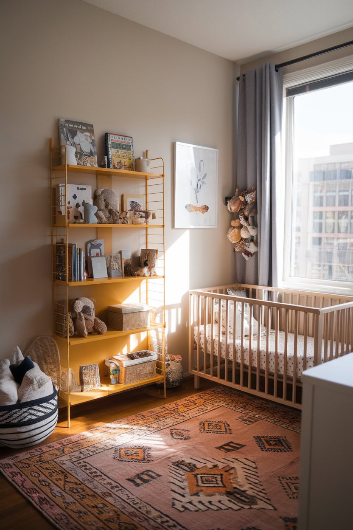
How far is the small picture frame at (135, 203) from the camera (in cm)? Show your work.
Edges: (121, 202), (145, 202)
Real size ~ 17.0 cm
Size in the image = 145 - 121 = 24 px
Focal length ~ 440 px
Depth = focal length * real size / size in the image = 440 * 17.0 / 24 = 311.7 cm
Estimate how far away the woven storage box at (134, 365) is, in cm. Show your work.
Edges: (106, 365), (157, 355)
Real size ~ 35.8 cm
Size in the image = sqrt((157 - 106)**2 + (365 - 355)**2) = 52 px
Depth = focal length * real size / size in the image = 440 * 35.8 / 52 = 302.9 cm
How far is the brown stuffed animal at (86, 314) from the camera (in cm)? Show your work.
Edges: (86, 297), (86, 337)
Real size ~ 25.5 cm
Size in the image = 337 - 297 = 40 px
Depth = focal length * real size / size in the image = 440 * 25.5 / 40 = 280.5 cm
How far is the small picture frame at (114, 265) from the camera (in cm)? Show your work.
Edges: (112, 254), (114, 277)
Real size ~ 16.4 cm
Size in the image = sqrt((114 - 112)**2 + (277 - 254)**2) = 23 px
Depth = focal length * real size / size in the image = 440 * 16.4 / 23 = 313.7 cm
